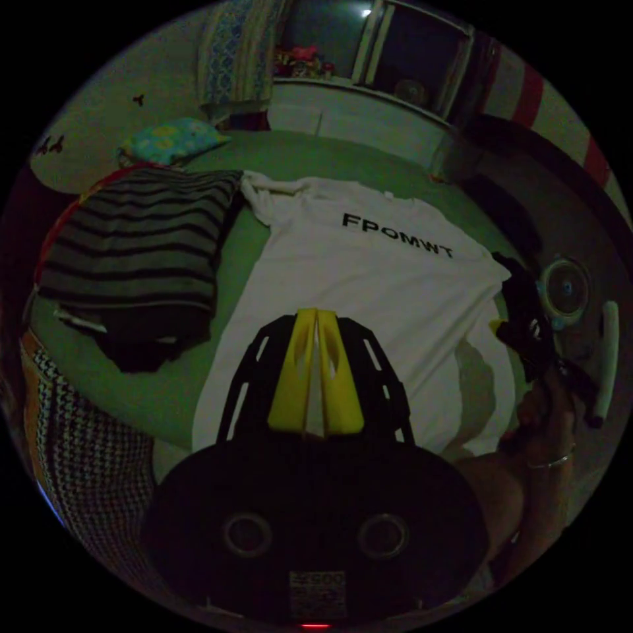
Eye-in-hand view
Distance between the surface at 234,279 and the surface at 347,246 please
Answer in cm. Just the number.
33.7

Distance between the surface at 326,254 and the surface at 401,310 please
Answer in cm. Just the number.
26.0

Distance between the surface at 481,291 and the surface at 220,215 please
Answer in cm. Just the number.
89.1

How far does the camera sit from the surface at 326,254 in cm? Just the number.
50.4

Which is the closer of the two, the surface at 481,291 or the surface at 407,348?
surface at 407,348

which of the surface at 220,215 and the surface at 347,246 does the camera see from farther away
surface at 347,246

